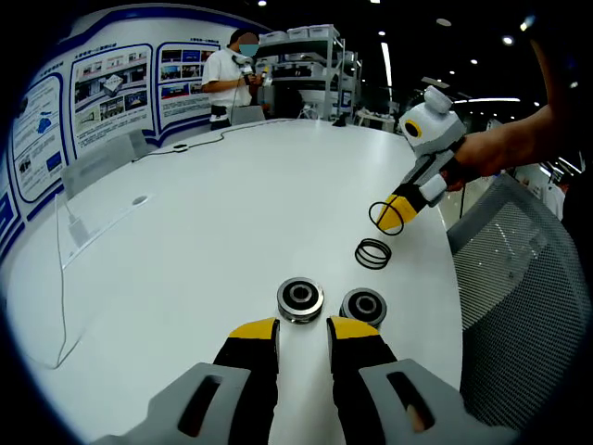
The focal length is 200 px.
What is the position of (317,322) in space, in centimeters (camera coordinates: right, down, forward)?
(1.5, 8.5, 16.3)

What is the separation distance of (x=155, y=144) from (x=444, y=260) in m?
2.45

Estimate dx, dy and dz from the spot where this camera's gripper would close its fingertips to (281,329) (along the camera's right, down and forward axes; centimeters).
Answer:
(-2.0, 3.1, 4.0)

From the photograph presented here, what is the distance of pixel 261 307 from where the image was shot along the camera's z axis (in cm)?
17.3

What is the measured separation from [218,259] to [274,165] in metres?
0.33

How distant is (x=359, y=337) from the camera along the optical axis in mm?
77

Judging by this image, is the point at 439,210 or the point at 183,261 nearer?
the point at 183,261

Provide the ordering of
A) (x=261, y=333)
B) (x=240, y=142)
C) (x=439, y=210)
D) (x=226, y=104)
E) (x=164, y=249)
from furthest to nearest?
(x=226, y=104) > (x=240, y=142) > (x=439, y=210) > (x=164, y=249) > (x=261, y=333)

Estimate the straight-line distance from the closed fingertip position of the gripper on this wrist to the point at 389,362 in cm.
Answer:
6.8

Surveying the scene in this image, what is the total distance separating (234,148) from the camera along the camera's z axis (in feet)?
2.08

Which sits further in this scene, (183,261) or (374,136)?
(374,136)

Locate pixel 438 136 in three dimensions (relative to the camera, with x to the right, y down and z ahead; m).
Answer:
(0.157, -0.104, 0.166)

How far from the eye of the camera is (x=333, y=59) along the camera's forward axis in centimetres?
208.3

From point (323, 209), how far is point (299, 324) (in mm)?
196

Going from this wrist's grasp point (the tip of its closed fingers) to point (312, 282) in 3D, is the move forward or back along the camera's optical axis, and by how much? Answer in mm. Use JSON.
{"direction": "forward", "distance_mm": 62}

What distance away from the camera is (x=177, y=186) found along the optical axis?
382 mm

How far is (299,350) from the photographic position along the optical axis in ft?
0.46

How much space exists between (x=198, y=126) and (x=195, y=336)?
2607 millimetres

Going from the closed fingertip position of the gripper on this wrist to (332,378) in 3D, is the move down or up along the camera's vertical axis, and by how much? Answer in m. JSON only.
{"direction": "down", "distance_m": 0.060}

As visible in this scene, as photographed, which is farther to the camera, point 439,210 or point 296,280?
point 439,210

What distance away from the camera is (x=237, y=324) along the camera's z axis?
0.514ft

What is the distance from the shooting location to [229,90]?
3.812 ft

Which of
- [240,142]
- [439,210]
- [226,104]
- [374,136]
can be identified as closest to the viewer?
[439,210]

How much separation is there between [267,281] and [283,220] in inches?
4.45

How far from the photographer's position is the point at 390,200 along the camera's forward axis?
0.738 ft

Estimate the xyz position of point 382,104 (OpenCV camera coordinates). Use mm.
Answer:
(2172, -3282, 4158)

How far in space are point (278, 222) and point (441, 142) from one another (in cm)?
24.4
